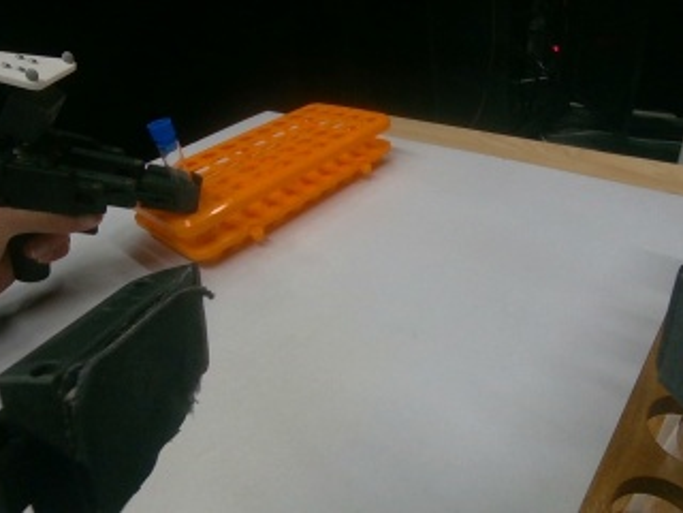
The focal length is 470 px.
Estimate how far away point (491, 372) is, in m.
0.257
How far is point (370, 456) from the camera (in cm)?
22.6
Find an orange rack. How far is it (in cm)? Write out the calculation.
Position in the image: (278, 165)
Edges: (150, 231), (390, 123)
Apparent size = sqrt((390 - 150)^2 + (231 - 123)^2) = 263 px
True size ≈ 24.7 cm
Depth = focal length * true size / apparent size = 470 * 24.7 / 263 = 44.1 cm
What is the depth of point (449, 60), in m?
1.519
